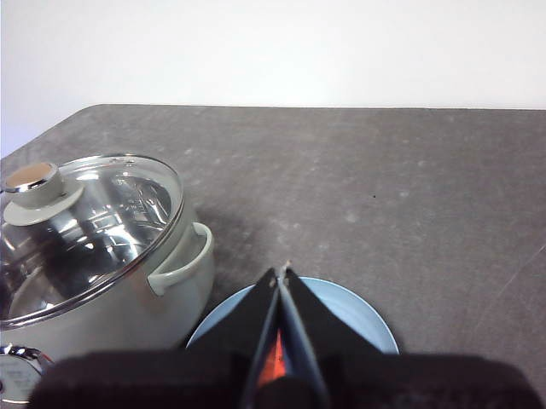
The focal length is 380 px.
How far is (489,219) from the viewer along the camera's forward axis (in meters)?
0.475

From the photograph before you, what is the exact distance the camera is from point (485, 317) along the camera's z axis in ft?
1.231

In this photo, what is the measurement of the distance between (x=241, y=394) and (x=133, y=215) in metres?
0.430

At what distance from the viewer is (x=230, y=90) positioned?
0.862 metres

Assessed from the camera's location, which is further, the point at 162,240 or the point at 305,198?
the point at 305,198

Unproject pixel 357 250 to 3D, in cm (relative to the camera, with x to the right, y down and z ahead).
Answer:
(9.5, 5.7, 46.9)

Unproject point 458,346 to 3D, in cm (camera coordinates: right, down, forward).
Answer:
(16.5, 13.2, 35.7)

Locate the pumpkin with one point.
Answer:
[273,365]

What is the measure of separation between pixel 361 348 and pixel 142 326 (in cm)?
29.4

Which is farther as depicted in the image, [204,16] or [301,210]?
[204,16]

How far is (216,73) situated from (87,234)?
0.515m

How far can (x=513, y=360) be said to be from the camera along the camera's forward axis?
34.0 cm

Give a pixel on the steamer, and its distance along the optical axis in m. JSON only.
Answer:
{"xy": [162, 299], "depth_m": 0.334}

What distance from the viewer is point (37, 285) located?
1.388 feet

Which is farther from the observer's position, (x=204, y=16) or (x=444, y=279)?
(x=204, y=16)

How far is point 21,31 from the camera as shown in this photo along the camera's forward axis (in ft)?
3.076

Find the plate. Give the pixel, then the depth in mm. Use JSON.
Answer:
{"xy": [341, 306], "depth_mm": 396}

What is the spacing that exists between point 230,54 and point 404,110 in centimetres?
37.4

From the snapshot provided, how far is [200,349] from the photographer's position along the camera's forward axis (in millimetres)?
77

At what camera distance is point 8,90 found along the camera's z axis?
1.067 m
